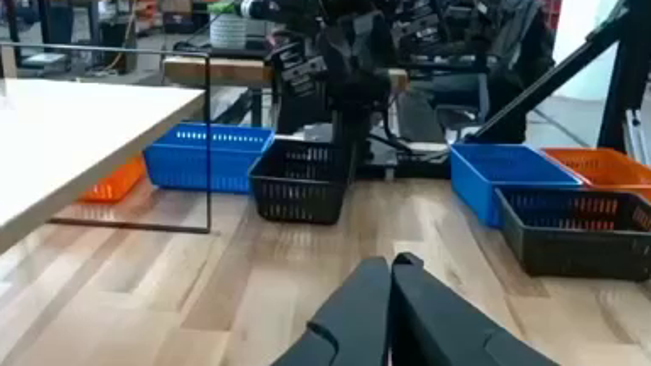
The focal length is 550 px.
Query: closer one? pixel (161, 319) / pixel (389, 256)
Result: Pixel (161, 319) is closer.
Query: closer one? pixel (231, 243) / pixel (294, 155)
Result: Pixel (231, 243) is closer.
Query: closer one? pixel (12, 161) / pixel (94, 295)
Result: Pixel (12, 161) is closer.
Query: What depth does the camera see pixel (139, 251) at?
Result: That's 0.523m.
